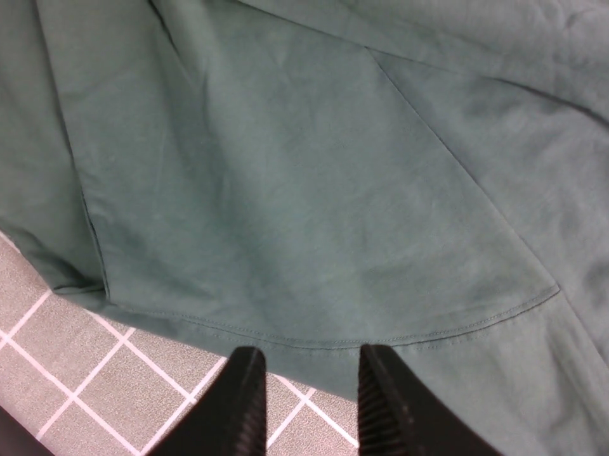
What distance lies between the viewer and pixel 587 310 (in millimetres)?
325

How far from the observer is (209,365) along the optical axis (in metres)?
0.32

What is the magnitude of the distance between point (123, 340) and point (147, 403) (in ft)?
0.12

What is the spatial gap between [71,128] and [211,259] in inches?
4.32

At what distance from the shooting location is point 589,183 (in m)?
0.34

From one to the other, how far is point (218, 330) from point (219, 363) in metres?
0.02

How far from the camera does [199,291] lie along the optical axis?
12.32 inches

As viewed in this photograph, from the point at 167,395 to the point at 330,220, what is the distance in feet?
0.44

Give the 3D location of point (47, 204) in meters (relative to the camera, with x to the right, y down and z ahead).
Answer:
(-0.144, -0.013, 0.321)

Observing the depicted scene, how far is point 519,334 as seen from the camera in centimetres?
32.1

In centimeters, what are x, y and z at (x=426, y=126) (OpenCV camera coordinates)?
(7.0, -5.9, 33.4)

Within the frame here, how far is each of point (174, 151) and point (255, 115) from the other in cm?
5.0

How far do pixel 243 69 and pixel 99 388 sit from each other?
19.8 cm

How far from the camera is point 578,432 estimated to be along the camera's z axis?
1.036 ft

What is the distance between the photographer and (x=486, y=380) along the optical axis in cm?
31.9

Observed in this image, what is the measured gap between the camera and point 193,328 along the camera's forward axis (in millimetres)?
311

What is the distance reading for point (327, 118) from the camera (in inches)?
13.08

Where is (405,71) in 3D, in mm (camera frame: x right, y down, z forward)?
(58, -90, 336)
